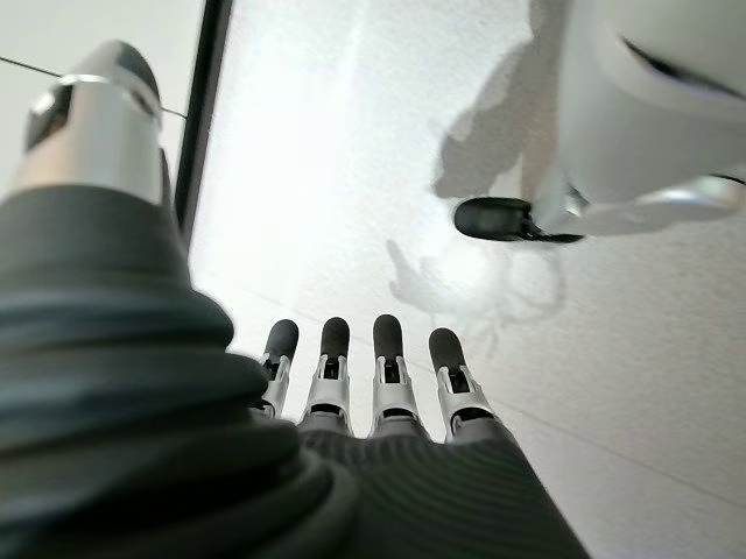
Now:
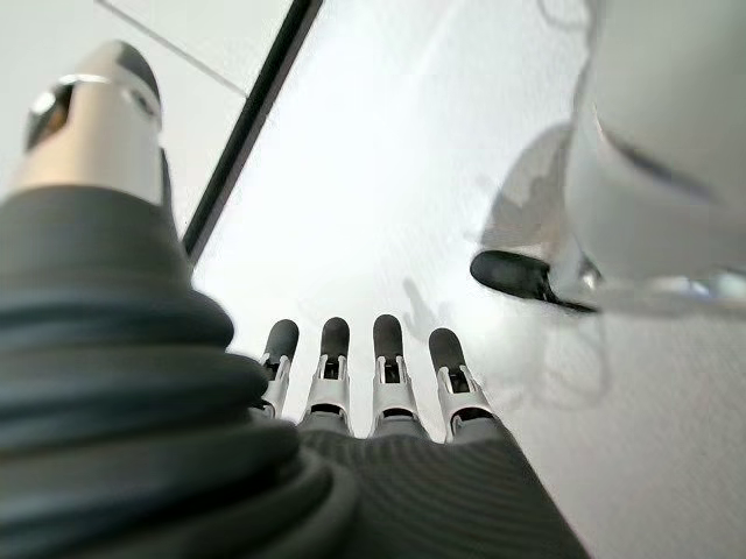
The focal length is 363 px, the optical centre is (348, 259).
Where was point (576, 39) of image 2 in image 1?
out of view
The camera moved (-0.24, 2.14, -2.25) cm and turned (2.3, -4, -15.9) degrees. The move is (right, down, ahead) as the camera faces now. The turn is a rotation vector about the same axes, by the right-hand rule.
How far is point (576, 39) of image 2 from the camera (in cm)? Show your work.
Same point in image 1: out of view, so can't triangulate
Depth ~ 55.0 cm
